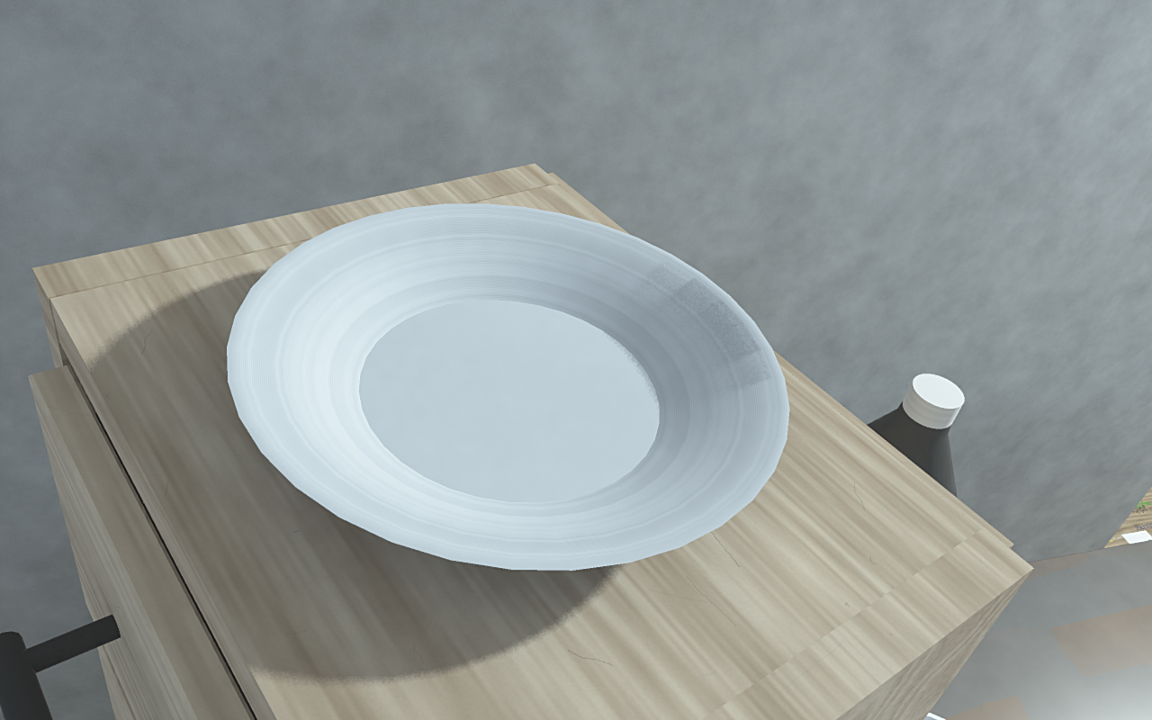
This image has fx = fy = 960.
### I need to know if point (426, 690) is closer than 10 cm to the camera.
nope

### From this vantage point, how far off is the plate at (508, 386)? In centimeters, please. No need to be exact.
30 cm

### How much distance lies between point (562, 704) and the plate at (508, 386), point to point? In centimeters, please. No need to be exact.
11 cm

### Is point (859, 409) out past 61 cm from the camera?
yep

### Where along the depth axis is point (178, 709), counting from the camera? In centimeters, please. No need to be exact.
24 cm

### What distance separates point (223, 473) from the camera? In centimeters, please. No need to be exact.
26 cm

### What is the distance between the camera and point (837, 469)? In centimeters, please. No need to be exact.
30 cm

